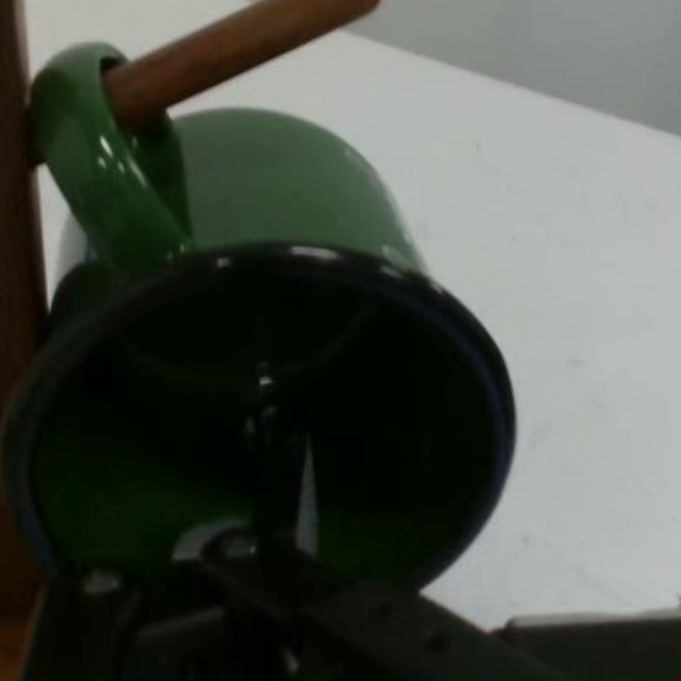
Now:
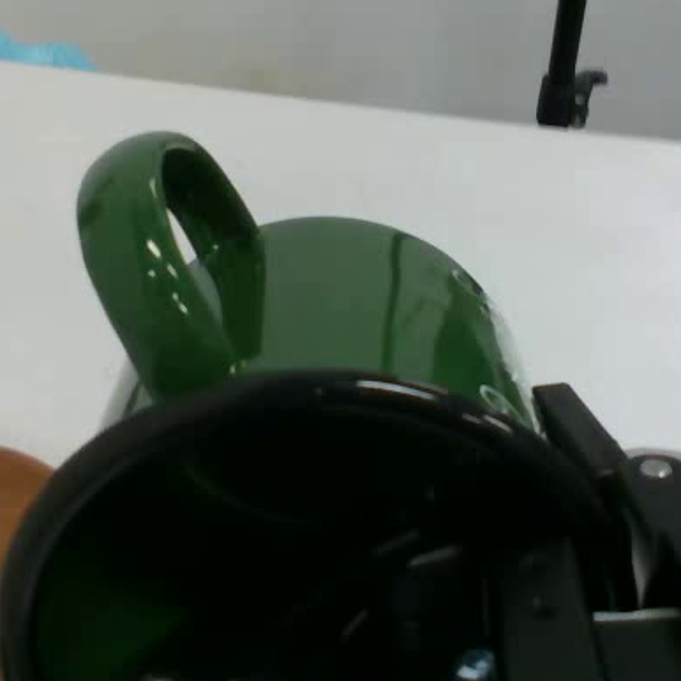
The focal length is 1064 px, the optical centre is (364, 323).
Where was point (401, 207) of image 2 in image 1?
[669, 234]
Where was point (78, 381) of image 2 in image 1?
hidden
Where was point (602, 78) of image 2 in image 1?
out of view
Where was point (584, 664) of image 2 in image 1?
on the gripper
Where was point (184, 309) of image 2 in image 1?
moved
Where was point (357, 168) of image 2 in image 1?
[615, 183]
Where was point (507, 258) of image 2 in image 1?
out of view
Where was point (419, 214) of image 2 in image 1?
out of view
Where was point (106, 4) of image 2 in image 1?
hidden
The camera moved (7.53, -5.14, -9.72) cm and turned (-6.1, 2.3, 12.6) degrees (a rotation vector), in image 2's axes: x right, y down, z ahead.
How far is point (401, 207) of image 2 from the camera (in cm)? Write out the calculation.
In image 1: (669, 234)
Lens distortion: small
Without the rotation = (669, 234) rotated by (6.1, -2.3, -12.6) degrees = (589, 60)
Shift in x = 589 - 401 = 188 px
Pixels from centre = 589 - 364 = 225 px
Depth = (focal length * move right - pixels from centre * move ahead) / shift = (1064 * 7.53 - 225 * (-9.72)) / 188 = (8011.92 - (-2187)) / 188 = 10198.92 / 188 = 54.2 cm
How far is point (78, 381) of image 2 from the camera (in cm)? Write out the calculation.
In image 1: hidden, so can't triangulate
Depth ≈ 46.1 cm
